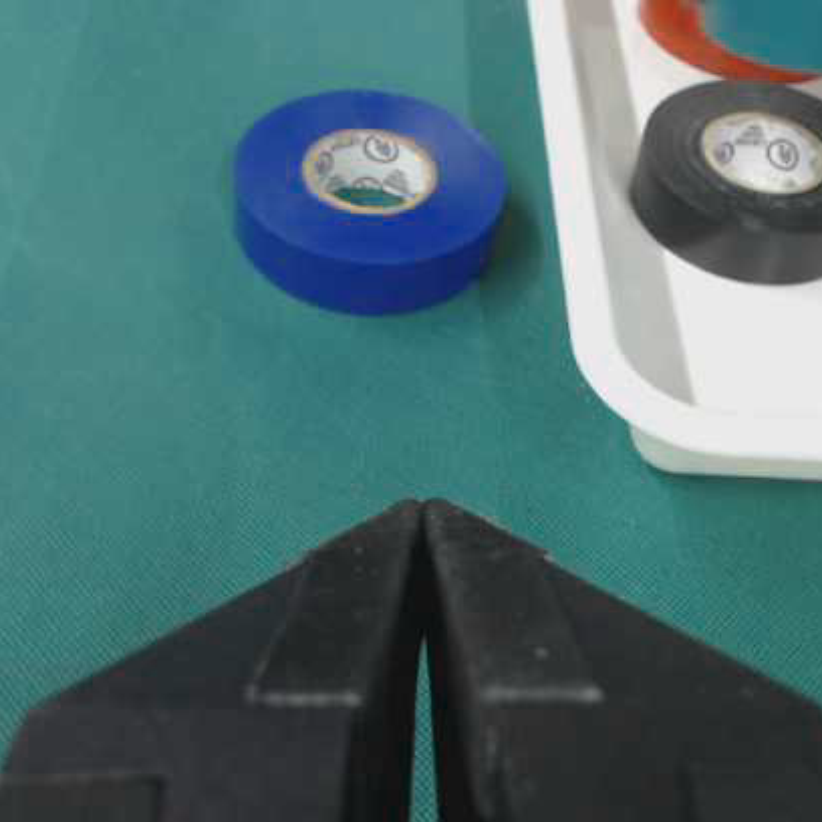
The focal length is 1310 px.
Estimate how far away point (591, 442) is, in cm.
32.4
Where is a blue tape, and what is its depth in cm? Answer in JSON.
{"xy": [371, 260], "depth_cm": 33.0}
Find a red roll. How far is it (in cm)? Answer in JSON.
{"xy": [681, 41], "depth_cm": 42.0}
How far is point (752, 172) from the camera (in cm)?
36.1
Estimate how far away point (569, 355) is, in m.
0.341
